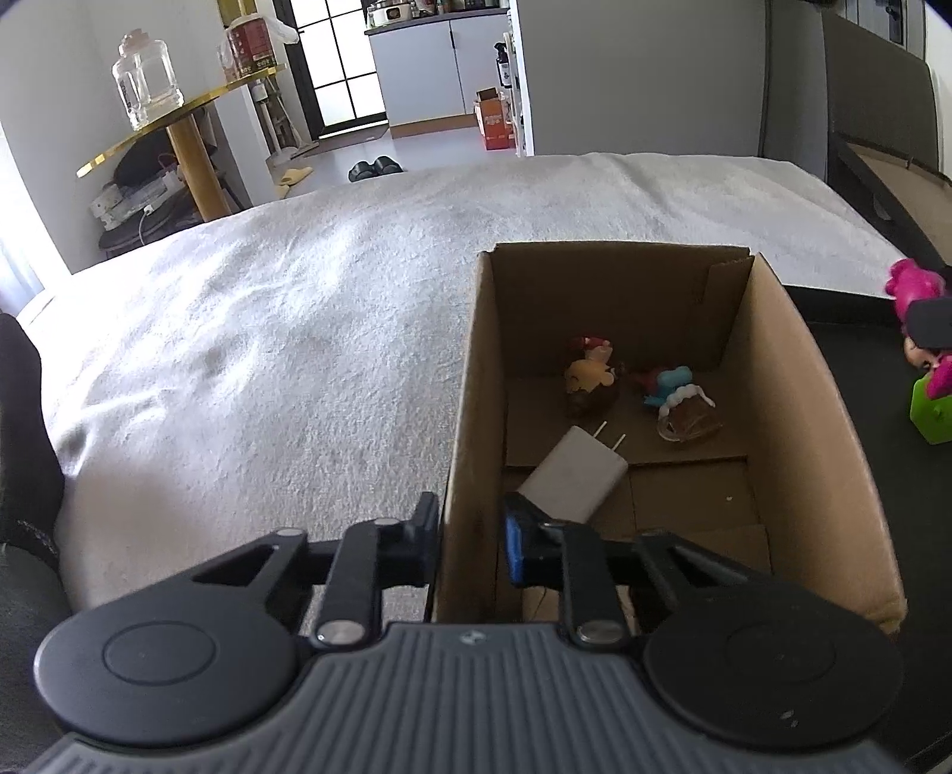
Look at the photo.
Input: With the gripper opened to 6 centimetres, will the small figurine located at column 589, row 377 fit between the fingers?
[1] Yes
[2] No
Output: 1
Input: Who's closer to the camera, the cardboard box located at column 497, row 133 or the small figurine located at column 589, row 377?
[1] the small figurine
[2] the cardboard box
Output: 1
Input: Work out how far the white charger is from the camera's viewpoint.
[1] 20.0 centimetres
[2] 11.7 centimetres
Output: 1
Input: Let me know the length of the small figurine located at column 589, row 377.
[1] 8.5 centimetres
[2] 4.0 centimetres
Output: 2
